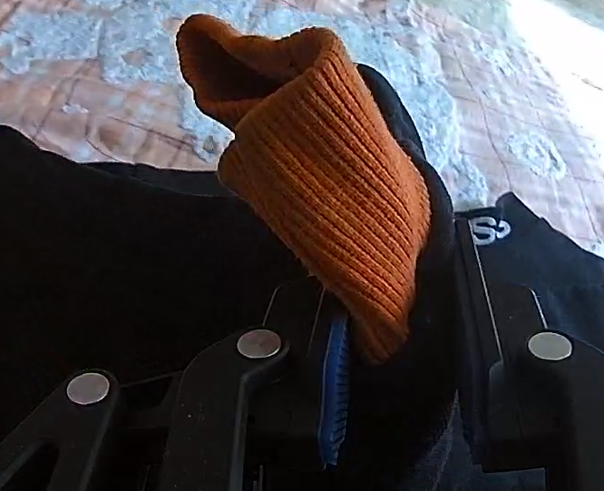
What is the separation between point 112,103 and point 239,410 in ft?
0.962

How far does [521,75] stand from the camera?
0.570 metres

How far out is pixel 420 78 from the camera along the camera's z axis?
476mm

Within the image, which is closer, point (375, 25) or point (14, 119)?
point (14, 119)

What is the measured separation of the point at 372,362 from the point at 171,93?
29.7cm

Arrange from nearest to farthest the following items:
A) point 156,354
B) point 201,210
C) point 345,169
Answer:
point 345,169
point 156,354
point 201,210

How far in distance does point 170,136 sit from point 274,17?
192 millimetres

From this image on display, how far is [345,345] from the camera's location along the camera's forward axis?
0.295ft

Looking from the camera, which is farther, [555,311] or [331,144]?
[555,311]

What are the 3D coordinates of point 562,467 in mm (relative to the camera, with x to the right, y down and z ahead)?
(29, 28, 58)

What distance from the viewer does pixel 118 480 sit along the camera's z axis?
69 mm

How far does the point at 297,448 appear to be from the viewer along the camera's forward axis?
0.233ft

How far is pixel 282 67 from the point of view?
0.297ft

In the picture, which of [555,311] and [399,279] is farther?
[555,311]

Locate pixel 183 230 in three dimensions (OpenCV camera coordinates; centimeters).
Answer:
(-4.3, -0.4, 20.1)

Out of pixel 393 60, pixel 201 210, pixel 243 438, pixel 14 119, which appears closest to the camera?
pixel 243 438

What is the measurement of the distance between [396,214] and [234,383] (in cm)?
3.9

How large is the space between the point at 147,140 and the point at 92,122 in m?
0.034

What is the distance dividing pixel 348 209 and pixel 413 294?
0.020 m

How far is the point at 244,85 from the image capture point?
9.7 cm

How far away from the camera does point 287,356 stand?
8.2 cm

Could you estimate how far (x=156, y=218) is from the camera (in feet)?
0.654

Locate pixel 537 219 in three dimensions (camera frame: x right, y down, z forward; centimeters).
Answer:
(16.2, -1.4, 36.5)
